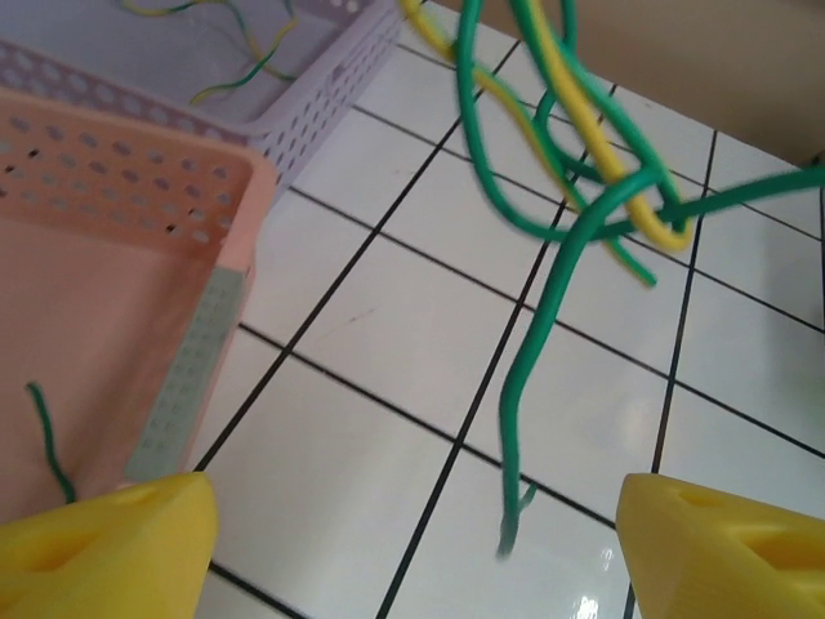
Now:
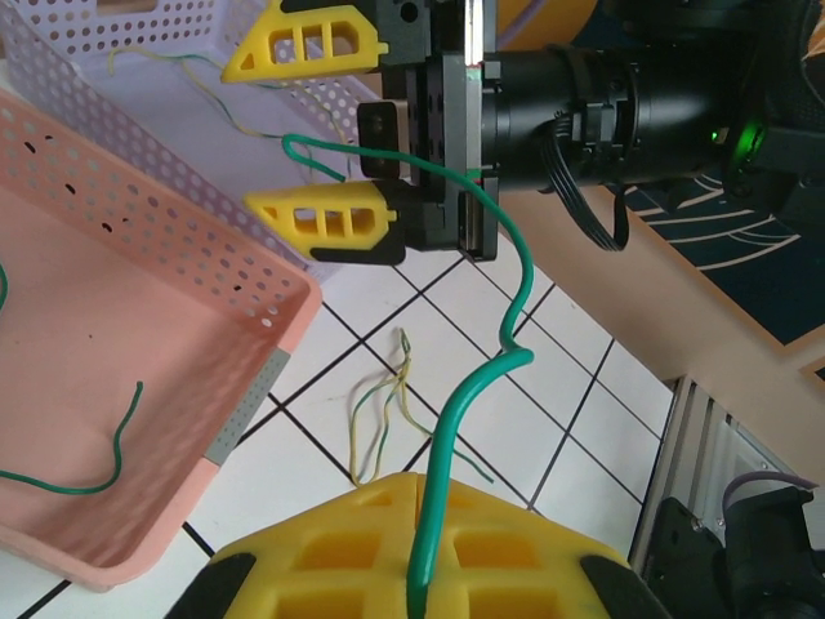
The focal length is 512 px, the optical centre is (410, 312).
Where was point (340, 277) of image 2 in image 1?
[324, 158]
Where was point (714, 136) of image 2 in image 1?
moved
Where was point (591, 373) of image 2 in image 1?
[699, 182]
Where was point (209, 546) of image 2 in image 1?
[234, 574]
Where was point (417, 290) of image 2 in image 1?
[433, 145]
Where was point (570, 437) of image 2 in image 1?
[697, 273]
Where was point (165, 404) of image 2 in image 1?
[120, 397]
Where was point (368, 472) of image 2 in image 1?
[433, 403]
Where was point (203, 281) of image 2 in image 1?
[121, 215]
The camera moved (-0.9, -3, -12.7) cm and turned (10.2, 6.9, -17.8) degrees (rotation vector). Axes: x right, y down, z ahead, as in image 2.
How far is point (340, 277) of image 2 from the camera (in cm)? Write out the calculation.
In image 1: (324, 158)
Lens distortion: small
Without the rotation = (324, 158) rotated by (-10.2, -6.9, 17.8) degrees = (302, 222)
Parallax in y = 222 − 277 = -55 px
Pixels from centre = 222 − 312 = -90 px
Depth = (focal length × move down − pixels from centre × move ahead) / parallax = (512 × (-3) − (-90) × (-12.7)) / (-55) = (-1536 − 1143) / (-55) = -2679 / (-55) = 48.7 cm
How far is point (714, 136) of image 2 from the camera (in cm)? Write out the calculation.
In image 1: it moved, so can't triangulate
Depth by eye ≈ 20.0 cm
